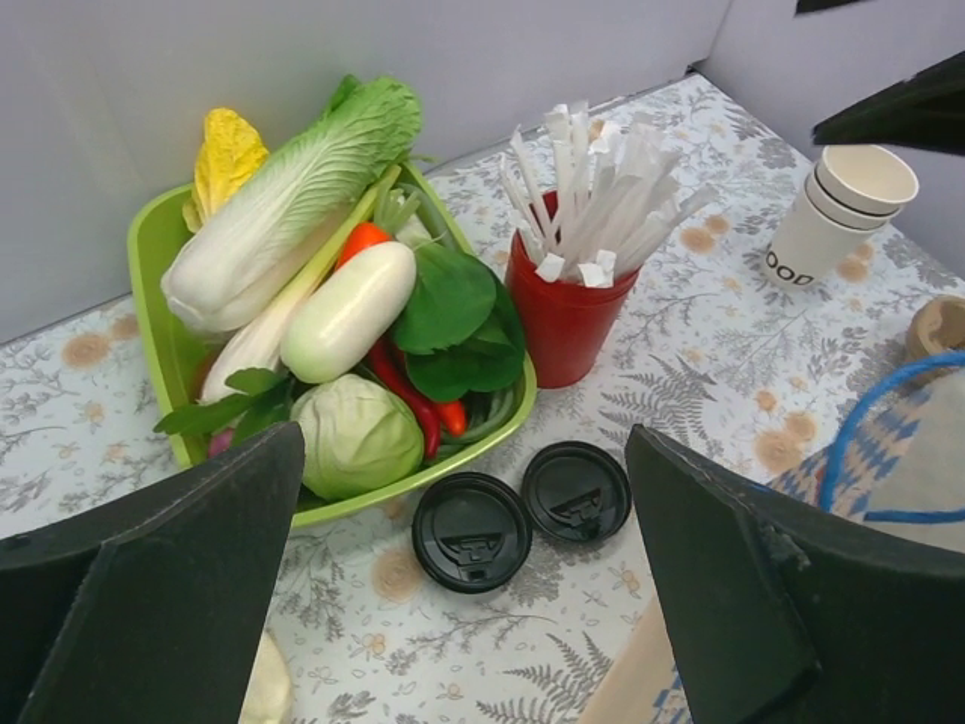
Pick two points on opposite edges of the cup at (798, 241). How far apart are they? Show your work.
Actual size: about 6.9 cm
Edges: (776, 229), (837, 263)
Size in pixels = sqrt((837 - 776)^2 + (263 - 229)^2) = 70 px
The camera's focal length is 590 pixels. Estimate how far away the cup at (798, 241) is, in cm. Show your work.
Depth = focal length * actual size / size in pixels = 590 * 6.9 / 70 = 58.2 cm
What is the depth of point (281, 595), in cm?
45.1
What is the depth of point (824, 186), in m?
0.554
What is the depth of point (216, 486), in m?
0.100
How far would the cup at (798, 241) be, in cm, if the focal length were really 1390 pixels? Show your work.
Depth = focal length * actual size / size in pixels = 1390 * 6.9 / 70 = 137.0 cm
